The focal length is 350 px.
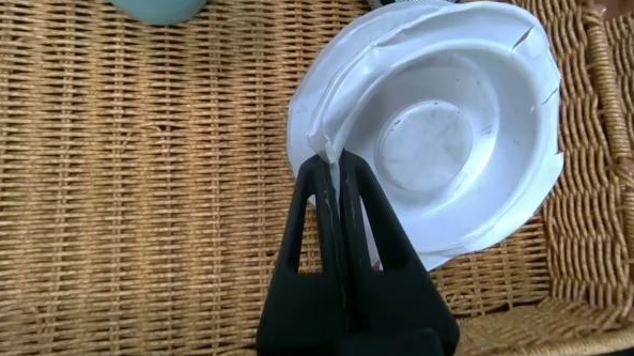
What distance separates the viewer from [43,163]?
0.187 metres

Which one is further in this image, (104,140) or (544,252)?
(544,252)

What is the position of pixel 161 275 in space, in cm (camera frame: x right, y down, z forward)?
(-8.9, 5.6, 19.5)

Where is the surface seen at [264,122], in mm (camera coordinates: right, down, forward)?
(-34, -36, 224)

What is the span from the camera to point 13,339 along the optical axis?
0.172 meters

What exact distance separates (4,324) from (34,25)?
0.551ft

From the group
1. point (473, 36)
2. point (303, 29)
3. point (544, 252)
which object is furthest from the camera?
point (544, 252)

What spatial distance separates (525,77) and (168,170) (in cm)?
18.4

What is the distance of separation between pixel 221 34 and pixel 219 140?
71 millimetres

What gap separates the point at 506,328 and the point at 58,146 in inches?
11.44

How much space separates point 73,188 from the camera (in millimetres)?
189

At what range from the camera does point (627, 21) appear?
29.2 centimetres

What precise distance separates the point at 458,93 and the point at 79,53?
0.212m

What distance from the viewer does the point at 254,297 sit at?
0.678 feet

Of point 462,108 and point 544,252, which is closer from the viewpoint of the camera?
point 462,108

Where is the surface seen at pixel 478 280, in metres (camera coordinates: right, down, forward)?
(0.113, 0.072, 0.247)

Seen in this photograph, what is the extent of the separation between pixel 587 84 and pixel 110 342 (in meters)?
0.332

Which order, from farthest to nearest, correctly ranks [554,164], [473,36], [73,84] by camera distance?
1. [73,84]
2. [554,164]
3. [473,36]

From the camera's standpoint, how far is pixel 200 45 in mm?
219

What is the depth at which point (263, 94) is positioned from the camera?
0.741ft

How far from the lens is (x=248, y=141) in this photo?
0.219 m

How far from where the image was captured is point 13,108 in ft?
0.612

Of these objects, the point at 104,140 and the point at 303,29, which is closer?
the point at 104,140
